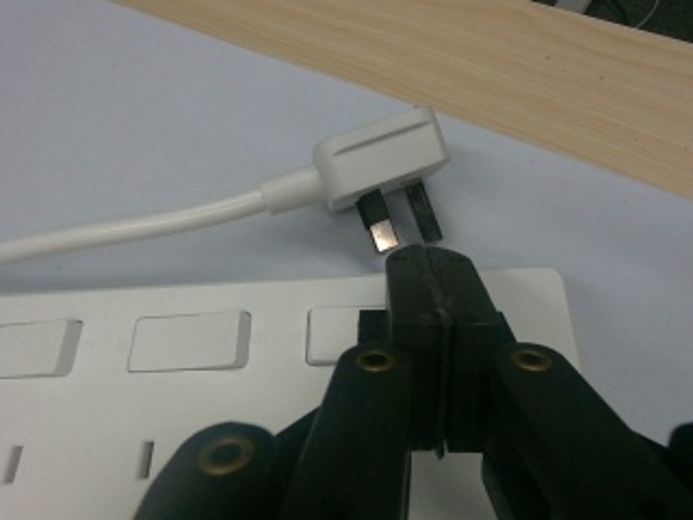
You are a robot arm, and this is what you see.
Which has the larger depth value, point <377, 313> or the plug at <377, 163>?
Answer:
the plug at <377, 163>
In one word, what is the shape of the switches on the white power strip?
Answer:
Rectangular
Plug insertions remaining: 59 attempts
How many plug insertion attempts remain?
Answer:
59 attempts
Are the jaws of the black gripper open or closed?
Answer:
They are closed.
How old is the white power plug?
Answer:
The age of the plug cannot be determined from the photo.
